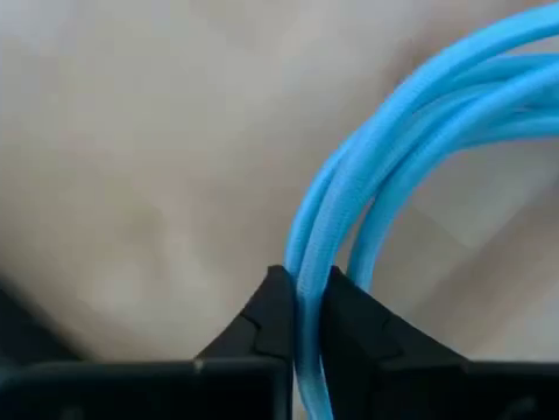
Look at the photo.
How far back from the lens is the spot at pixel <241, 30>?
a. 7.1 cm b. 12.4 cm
b.
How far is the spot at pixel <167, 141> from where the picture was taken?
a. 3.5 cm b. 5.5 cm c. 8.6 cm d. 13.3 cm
d.
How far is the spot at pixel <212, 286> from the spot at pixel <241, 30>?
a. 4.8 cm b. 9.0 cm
b.
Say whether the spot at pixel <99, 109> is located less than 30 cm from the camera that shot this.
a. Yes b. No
a.
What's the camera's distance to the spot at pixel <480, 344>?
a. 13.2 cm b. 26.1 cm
a.
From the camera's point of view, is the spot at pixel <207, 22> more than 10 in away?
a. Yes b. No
b.
